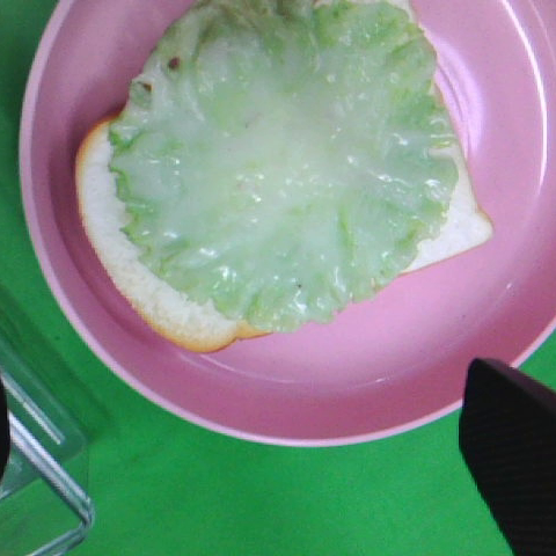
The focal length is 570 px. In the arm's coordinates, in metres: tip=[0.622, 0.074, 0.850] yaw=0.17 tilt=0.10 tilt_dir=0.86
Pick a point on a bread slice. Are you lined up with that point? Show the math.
Bread slice: at (196, 327)
Spot straight below the gripper: (210, 267)
Error right in the picture ≈ -0.004 m
Error up in the picture ≈ -0.026 m
Picture right, in the arm's axes = (cos(yaw), sin(yaw)) = (cos(0.17), sin(0.17)) = (0.986, 0.169)
Picture up, in the arm's axes = (-sin(yaw), cos(yaw)) = (-0.169, 0.986)
Move = error right × picture right + error up × picture up = -0.004 × (0.986, 0.169) + (-0.026) × (-0.169, 0.986) = (0.000, -0.026) m
Goal = tip + move = (0.622, 0.074) + (0.000, -0.026) = (0.622, 0.048) m
Distance to move = √(0.000² + (-0.026)²) = 0.026 m
Lined up (within 0.02 m)? 0.026 ≥ 0.02, so no
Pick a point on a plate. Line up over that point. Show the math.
Plate: at (377, 373)
Spot straight below the gripper: (210, 267)
Error right in the picture ≈ 0.072 m
Error up in the picture ≈ -0.053 m
Picture right, in the arm's axes = (cos(yaw), sin(yaw)) = (cos(0.17), sin(0.17)) = (0.986, 0.169)
Picture up, in the arm's axes = (-sin(yaw), cos(yaw)) = (-0.169, 0.986)
Move = error right × picture right + error up × picture up = 0.072 × (0.986, 0.169) + (-0.053) × (-0.169, 0.986) = (0.080, -0.040) m
Goal = tip + move = (0.622, 0.074) + (0.080, -0.040) = (0.702, 0.034) m
Distance to move = √(0.080² + (-0.040)²) = 0.089 m
Lined up to begin with (within 0.02 m)? 0.089 ≥ 0.02, so no
